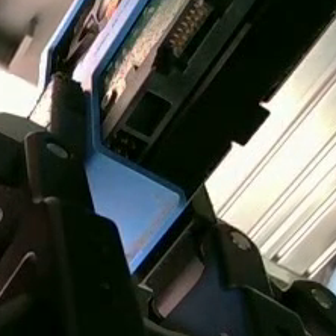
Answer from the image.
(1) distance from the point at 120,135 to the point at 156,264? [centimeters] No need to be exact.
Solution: The straight-line distance between the point at 120,135 and the point at 156,264 is 3cm.
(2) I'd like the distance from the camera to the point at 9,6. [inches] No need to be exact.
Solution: The point at 9,6 appears at a camera distance of 17in.
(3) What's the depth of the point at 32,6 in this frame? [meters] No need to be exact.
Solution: The point at 32,6 is at a depth of 0.44m.
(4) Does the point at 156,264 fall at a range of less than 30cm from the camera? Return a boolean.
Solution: true
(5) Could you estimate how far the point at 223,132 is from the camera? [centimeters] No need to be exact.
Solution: The point at 223,132 appears at a camera distance of 13cm.
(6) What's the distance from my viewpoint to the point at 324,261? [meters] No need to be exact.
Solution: In camera coordinates, the point at 324,261 has a depth of 0.61m.
